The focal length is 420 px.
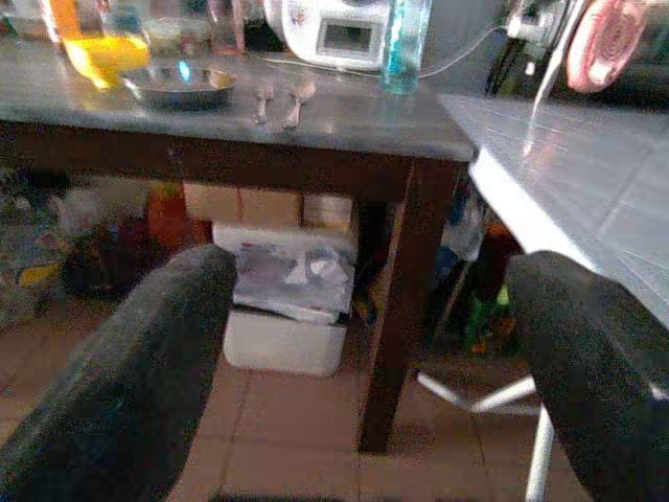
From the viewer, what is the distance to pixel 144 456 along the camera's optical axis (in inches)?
2.44

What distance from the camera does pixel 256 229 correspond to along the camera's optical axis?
1.131 meters

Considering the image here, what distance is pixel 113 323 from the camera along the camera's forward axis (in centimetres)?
6.7

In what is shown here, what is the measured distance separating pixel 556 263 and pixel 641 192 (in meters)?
0.443

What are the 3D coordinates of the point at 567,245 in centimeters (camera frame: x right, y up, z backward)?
(18.5, 0.1, -33.6)

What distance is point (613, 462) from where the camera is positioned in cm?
6.6

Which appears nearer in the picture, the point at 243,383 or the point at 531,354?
the point at 531,354

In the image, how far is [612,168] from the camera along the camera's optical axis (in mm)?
497

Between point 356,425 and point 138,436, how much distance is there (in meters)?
1.031

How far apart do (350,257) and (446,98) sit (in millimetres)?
491

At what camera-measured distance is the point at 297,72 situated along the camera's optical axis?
32.60 inches

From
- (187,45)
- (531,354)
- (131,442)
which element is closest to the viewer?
(131,442)

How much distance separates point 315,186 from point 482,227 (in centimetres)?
46.3

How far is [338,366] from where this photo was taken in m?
1.136

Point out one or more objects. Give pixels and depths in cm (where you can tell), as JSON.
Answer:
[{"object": "spoon", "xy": [298, 99], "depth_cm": 63.0}, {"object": "blue bottle", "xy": [405, 43], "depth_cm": 70.1}, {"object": "white folding table", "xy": [564, 168], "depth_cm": 48.4}, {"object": "steel bowl", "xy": [179, 85]}]

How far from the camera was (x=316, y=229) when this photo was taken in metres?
1.145

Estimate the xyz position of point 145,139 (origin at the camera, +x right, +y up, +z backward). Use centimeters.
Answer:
(-23.8, 13.4, -53.6)

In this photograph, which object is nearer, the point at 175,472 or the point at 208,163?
the point at 175,472
